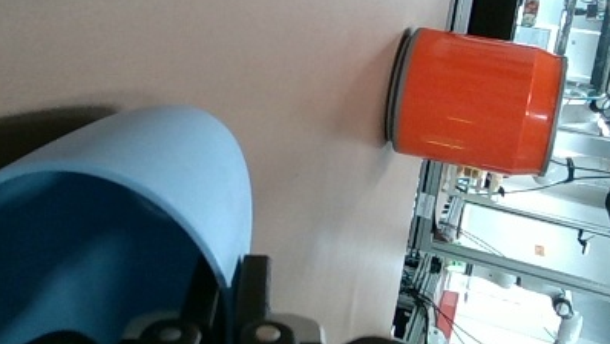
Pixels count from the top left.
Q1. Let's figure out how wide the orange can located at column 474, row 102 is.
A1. 20.1cm

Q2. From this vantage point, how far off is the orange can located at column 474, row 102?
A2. 73.7cm

